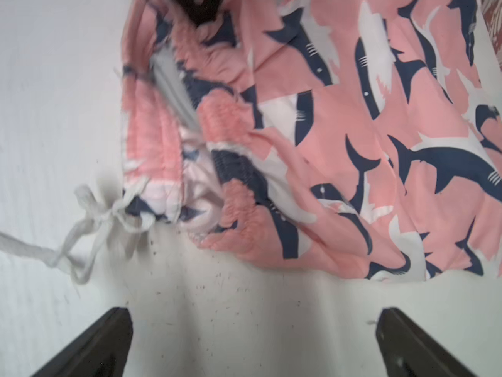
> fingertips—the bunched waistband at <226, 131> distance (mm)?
I'd put it at 96 millimetres.
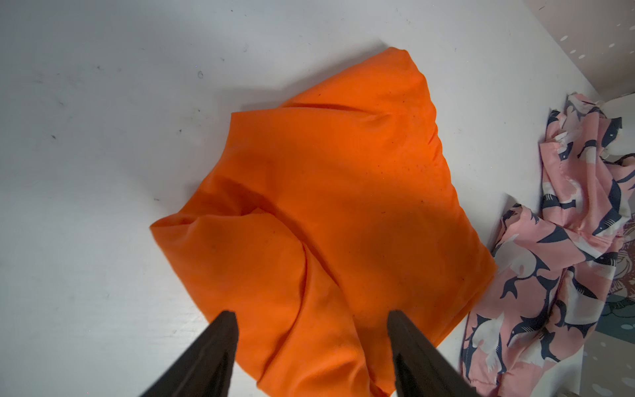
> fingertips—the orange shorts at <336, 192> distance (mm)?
I'd put it at 137 millimetres.
